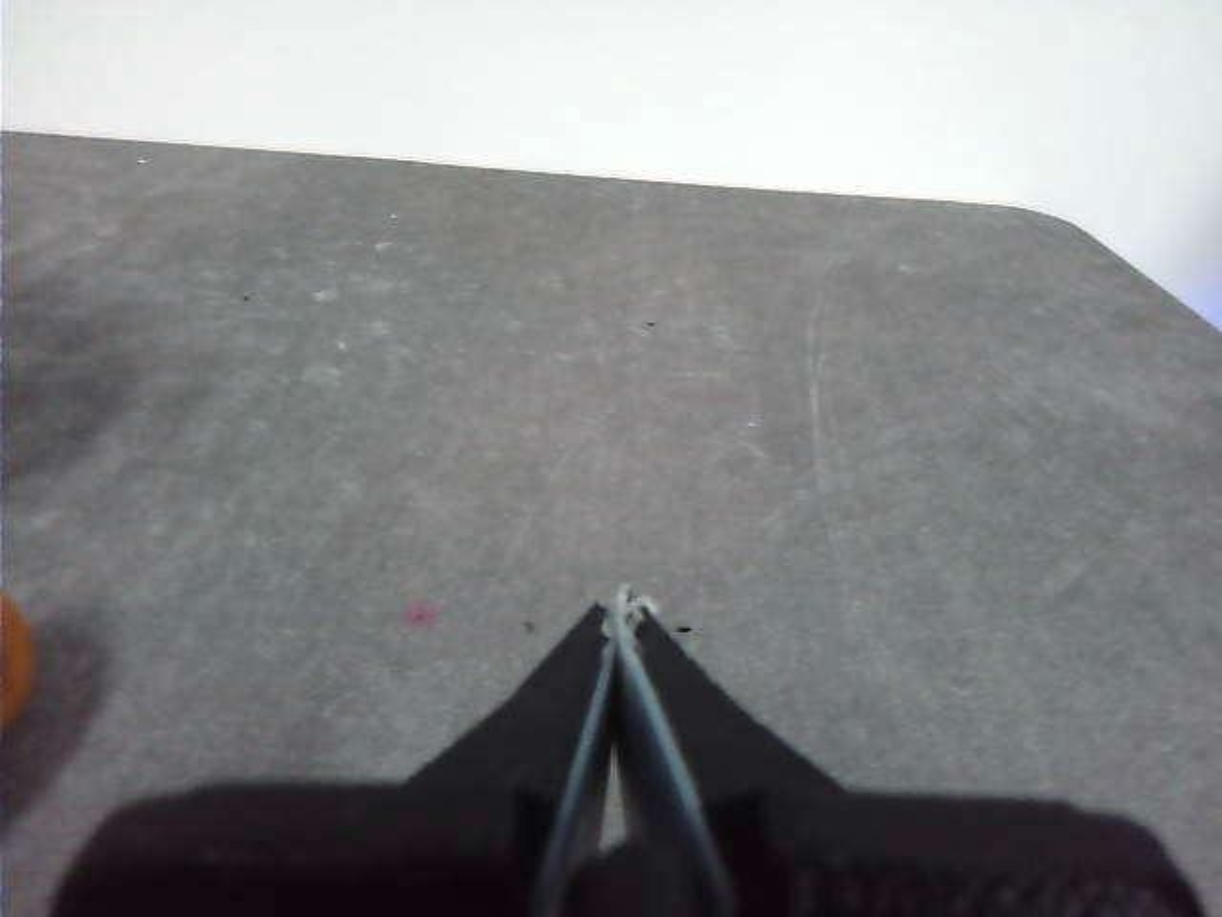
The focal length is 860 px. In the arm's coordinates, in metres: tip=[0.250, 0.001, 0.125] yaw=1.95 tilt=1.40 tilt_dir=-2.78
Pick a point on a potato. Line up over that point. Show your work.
Potato: pixel (10, 660)
Where the gripper would land: below the image
Error right in the image ≈ -0.155 m
Error up in the image ≈ 0.069 m
Image right, in the arm's axes = (cos(yaw), sin(yaw)) = (cos(1.95), sin(1.95)) = (-0.370, 0.929)
Image up, in the arm's axes = (-sin(yaw), cos(yaw)) = (-0.929, -0.370)
Move = error right · image right + error up · image up = -0.155 · (-0.370, 0.929) + 0.069 · (-0.929, -0.370) = (-0.007, -0.170) m
New position = tip + move = (0.250, 0.001) + (-0.007, -0.170) = (0.243, -0.169) m
Distance to move = √((-0.007)² + (-0.170)²) = 0.170 m
Lined up before moving (within 0.02 m)? 0.170 ≥ 0.02, so no
